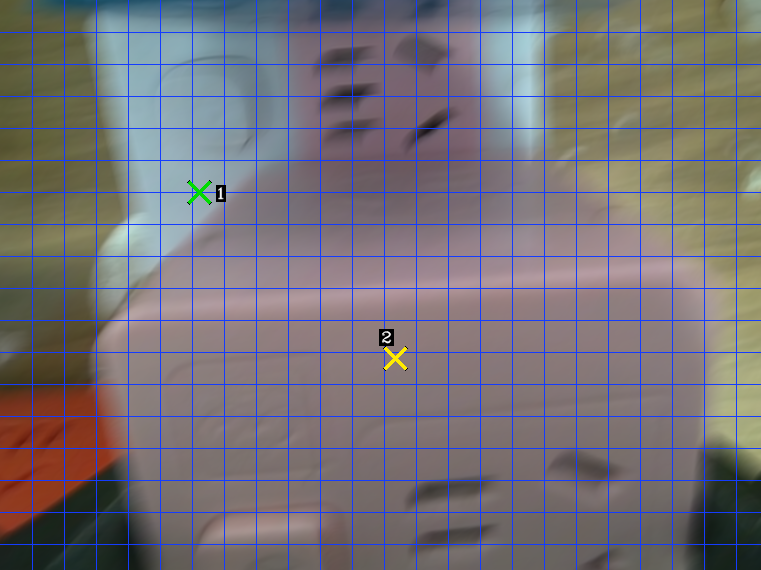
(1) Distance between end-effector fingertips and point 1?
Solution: about 7.3 centimetres
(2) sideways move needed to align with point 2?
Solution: left by 0.4 centimetres
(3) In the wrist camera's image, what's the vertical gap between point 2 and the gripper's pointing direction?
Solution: up by 3.5 centimetres
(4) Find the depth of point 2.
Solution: about 5.9 centimetres
